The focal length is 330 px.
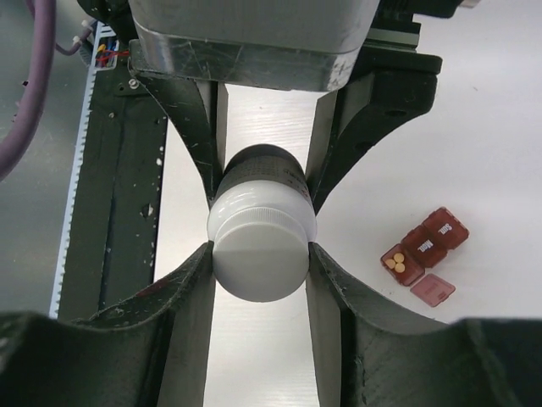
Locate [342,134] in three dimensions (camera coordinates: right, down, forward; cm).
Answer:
(3.0, -3.0, 13.9)

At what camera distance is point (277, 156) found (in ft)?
0.562

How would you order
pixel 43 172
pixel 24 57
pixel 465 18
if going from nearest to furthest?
pixel 465 18 → pixel 43 172 → pixel 24 57

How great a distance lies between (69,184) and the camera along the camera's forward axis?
1.448 feet

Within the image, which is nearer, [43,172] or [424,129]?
[424,129]

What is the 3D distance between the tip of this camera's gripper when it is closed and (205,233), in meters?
0.260

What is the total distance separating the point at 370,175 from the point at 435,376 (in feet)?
1.163

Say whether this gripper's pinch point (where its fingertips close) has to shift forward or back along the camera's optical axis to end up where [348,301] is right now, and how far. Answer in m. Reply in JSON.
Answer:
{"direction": "back", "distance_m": 0.065}

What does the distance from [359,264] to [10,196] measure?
47.0cm

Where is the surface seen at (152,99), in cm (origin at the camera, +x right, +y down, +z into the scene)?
(-16.3, -14.6, 45.3)

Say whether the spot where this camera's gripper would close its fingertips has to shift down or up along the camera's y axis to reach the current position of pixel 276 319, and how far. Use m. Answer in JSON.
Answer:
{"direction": "down", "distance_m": 0.103}

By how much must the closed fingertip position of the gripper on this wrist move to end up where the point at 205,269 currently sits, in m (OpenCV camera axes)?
(-0.019, 0.002, -0.032)

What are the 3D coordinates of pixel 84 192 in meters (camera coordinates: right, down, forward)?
(-0.245, -0.018, 0.432)

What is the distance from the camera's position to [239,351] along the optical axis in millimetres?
360

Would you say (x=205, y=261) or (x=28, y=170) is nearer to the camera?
(x=205, y=261)

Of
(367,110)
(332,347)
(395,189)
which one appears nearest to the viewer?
(332,347)

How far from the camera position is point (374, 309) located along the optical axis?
7.9 cm

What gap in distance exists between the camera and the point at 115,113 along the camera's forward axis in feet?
1.492

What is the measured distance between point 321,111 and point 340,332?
12.8 cm

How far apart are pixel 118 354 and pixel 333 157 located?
0.125m

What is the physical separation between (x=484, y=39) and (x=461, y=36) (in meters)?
0.026

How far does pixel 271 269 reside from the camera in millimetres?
131

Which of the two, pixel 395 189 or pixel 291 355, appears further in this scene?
pixel 395 189

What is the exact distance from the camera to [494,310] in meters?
0.329

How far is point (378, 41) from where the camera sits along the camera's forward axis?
0.105 meters

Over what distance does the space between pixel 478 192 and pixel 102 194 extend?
0.451 m

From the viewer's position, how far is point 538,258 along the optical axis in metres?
0.333
